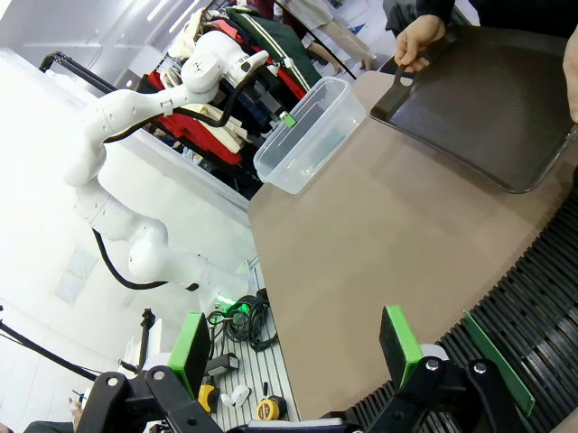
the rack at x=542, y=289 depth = 28.0 centimetres.
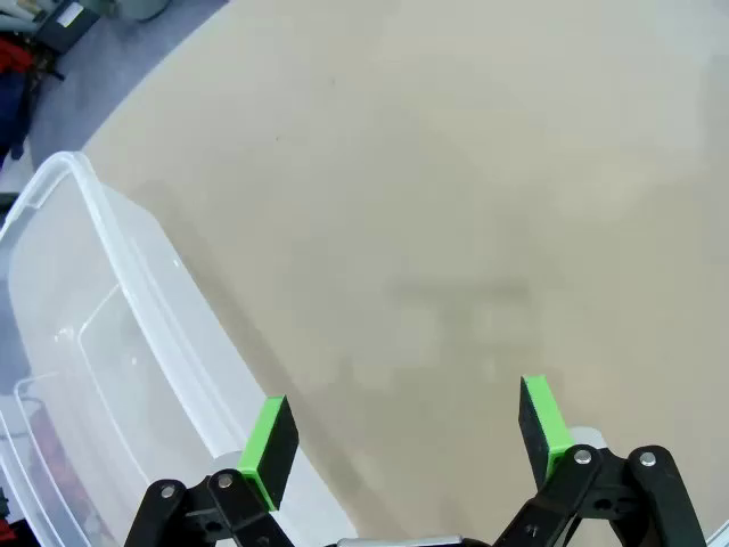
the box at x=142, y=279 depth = 18.5 centimetres.
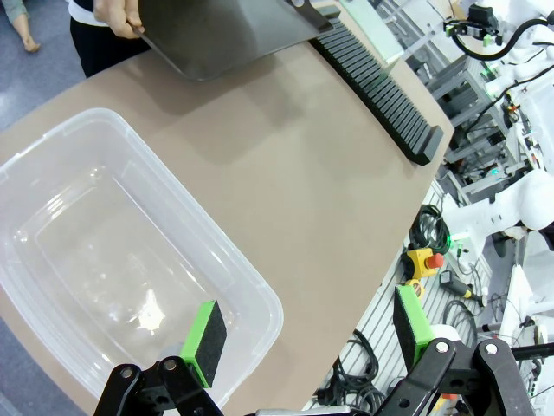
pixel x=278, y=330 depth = 33.0 centimetres.
